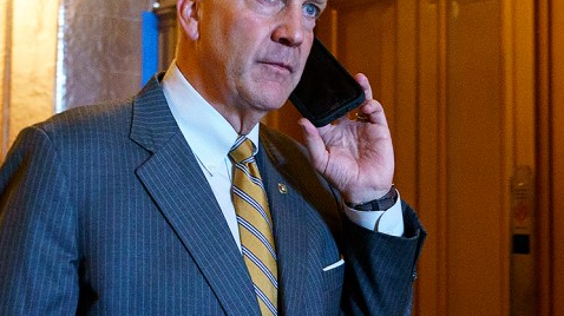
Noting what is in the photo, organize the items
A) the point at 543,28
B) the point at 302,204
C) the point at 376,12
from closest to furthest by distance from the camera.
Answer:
the point at 302,204
the point at 543,28
the point at 376,12

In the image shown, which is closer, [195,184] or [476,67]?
[195,184]

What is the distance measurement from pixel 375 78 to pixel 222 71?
1.72m

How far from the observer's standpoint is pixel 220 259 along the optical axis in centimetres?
161

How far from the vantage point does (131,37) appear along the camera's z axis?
3.95 metres

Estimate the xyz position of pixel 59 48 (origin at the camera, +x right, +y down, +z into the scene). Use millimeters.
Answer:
(-860, -422, 3719)

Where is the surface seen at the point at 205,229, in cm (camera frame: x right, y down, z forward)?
(-13, 12, 163)

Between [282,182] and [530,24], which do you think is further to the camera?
[530,24]

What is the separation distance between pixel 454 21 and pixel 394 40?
0.26m

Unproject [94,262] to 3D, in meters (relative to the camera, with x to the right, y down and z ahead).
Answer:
(-0.30, 0.17, 1.54)

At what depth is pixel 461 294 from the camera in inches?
122

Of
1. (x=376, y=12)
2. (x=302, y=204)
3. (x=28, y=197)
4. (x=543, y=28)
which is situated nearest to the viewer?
(x=28, y=197)

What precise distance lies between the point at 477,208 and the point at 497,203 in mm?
78

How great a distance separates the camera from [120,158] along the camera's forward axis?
5.37 ft

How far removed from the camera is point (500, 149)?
9.92 feet

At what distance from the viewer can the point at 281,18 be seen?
1776mm

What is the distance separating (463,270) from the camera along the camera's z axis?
10.2 ft

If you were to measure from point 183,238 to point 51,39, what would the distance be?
235cm

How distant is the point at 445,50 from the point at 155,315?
1908 mm

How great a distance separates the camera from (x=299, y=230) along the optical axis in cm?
178

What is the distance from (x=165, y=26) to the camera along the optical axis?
158 inches

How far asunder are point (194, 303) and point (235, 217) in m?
0.21

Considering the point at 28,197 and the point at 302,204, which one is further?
the point at 302,204
